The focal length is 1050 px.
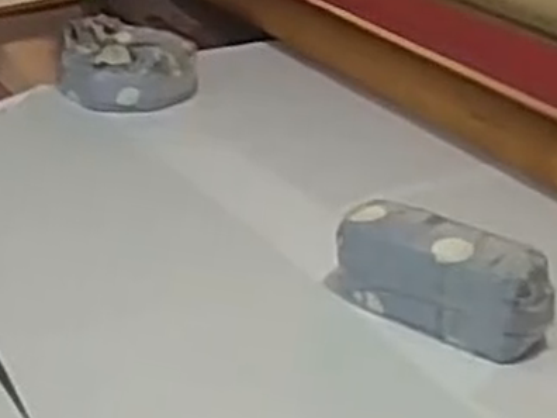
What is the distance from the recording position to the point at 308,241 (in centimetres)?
139.7

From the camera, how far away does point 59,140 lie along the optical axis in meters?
1.668

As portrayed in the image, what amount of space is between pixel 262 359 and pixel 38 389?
0.259 m

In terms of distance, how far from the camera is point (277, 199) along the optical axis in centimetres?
150.3

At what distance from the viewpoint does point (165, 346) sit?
1253 mm

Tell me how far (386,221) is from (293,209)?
0.798ft

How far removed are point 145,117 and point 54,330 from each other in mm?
594

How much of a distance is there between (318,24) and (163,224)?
0.813 meters

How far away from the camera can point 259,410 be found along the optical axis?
3.905 ft

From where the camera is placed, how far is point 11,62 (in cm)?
242.3

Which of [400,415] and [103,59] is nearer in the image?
[400,415]

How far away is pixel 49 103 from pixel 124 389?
698 mm

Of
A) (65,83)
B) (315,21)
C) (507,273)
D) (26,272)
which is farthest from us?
(315,21)

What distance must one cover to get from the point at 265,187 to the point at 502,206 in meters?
0.333

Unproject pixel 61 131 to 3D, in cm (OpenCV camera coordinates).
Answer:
(-35.4, -12.6, 168.4)

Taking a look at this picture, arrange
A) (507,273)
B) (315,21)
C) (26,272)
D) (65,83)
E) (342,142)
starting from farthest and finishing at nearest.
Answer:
1. (315,21)
2. (65,83)
3. (342,142)
4. (26,272)
5. (507,273)

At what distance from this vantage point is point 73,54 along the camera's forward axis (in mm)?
1833

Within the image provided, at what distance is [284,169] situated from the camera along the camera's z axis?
1.573 meters

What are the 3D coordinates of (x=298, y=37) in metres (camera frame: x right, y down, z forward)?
(0.040, -0.352, 2.155)

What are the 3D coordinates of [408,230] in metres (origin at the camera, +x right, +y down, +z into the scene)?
(0.147, 0.023, 1.227)

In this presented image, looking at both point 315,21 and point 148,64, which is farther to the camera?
point 315,21

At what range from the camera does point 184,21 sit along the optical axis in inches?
88.90

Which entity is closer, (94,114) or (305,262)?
(305,262)
